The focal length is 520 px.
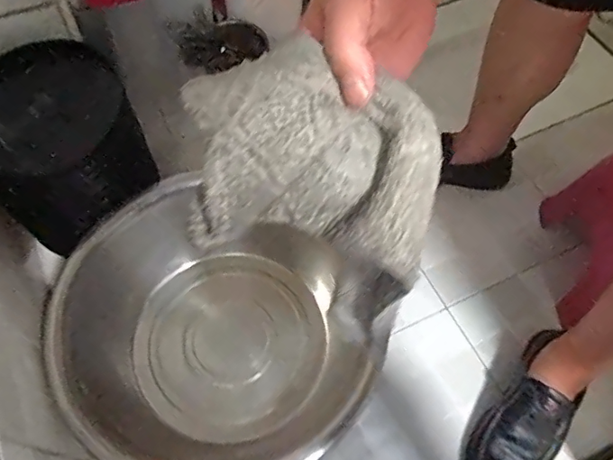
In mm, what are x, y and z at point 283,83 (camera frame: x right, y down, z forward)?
(-12, -77, 272)

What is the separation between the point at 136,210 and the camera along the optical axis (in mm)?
795

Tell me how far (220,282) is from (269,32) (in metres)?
0.543

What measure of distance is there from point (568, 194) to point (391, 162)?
74.2 centimetres

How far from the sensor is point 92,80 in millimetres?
887

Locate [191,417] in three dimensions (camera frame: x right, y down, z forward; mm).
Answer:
(-170, 277, 765)

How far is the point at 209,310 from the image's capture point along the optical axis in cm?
86.4

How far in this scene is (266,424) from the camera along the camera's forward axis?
0.769 m

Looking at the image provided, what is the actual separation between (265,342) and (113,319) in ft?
0.783

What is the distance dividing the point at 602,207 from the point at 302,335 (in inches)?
21.12

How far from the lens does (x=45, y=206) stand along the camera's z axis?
88.9 cm

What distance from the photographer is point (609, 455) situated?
74.8 centimetres

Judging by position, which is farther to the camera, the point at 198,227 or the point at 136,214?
the point at 136,214

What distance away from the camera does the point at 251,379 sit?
81.1cm

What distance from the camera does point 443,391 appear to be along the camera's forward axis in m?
0.824

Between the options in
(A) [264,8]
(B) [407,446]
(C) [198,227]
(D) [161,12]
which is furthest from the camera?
(A) [264,8]

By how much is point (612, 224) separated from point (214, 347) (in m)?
0.672

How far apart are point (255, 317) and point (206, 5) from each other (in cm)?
59.8

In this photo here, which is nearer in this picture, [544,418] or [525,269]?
[544,418]

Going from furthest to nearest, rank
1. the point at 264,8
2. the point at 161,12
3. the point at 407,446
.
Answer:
1. the point at 264,8
2. the point at 161,12
3. the point at 407,446

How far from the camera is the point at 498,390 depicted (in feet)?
2.623

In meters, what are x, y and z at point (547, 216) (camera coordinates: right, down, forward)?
(0.432, -0.025, 0.933)

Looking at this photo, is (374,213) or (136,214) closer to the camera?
(374,213)
